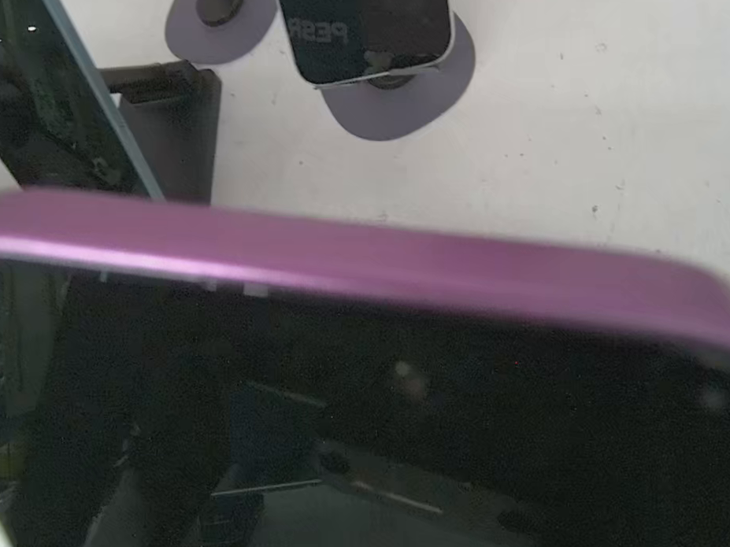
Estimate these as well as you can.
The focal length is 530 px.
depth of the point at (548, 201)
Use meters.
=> ~0.251 m
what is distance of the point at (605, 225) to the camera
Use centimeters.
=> ~24.4 cm
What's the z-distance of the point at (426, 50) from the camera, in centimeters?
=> ~21.6 cm
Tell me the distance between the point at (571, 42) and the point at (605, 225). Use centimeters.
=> ~8.8 cm
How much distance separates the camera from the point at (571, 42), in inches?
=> ~10.5 in
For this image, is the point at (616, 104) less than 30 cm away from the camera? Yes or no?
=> Yes
